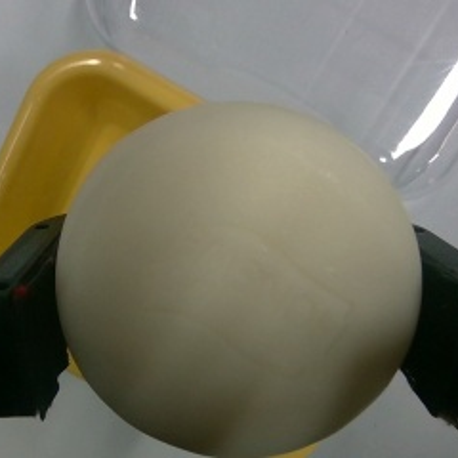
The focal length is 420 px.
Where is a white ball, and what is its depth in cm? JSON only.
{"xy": [239, 271], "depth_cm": 6.7}
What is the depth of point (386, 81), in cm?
14.4
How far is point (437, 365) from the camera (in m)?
0.074
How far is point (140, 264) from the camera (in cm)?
6.9
